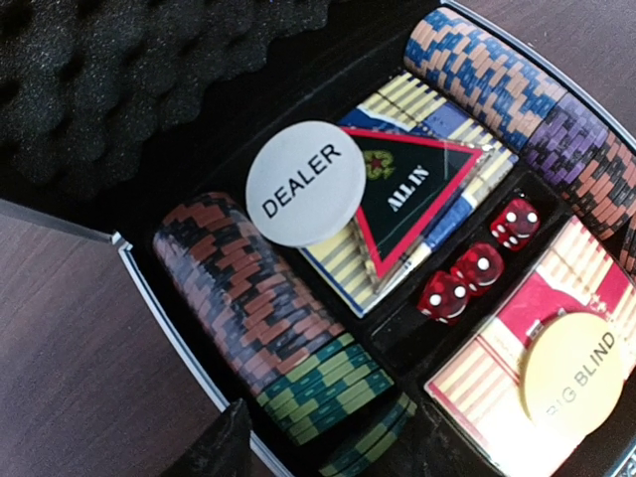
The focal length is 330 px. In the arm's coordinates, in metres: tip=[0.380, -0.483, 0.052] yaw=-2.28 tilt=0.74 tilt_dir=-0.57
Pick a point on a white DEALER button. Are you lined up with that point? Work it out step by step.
White DEALER button: pixel (308, 174)
Going straight down, the gripper lands at: (329, 421)
Gap right in the picture ~ -0.007 m
Gap up in the picture ~ 0.081 m
Picture right, in the arm's axes = (cos(yaw), sin(yaw)) = (cos(-2.28), sin(-2.28)) = (-0.651, -0.759)
Picture up, in the arm's axes = (-sin(yaw), cos(yaw)) = (0.759, -0.651)
Move = gap right * picture right + gap up * picture up = -0.007 * (-0.651, -0.759) + 0.081 * (0.759, -0.651) = (0.066, -0.047) m
Goal = tip + move = (0.380, -0.483) + (0.066, -0.047) = (0.446, -0.530) m
Distance to move = sqrt(0.066**2 + (-0.047)**2) = 0.081 m
Lined up (within 0.02 m)? 0.081 >= 0.02, so no
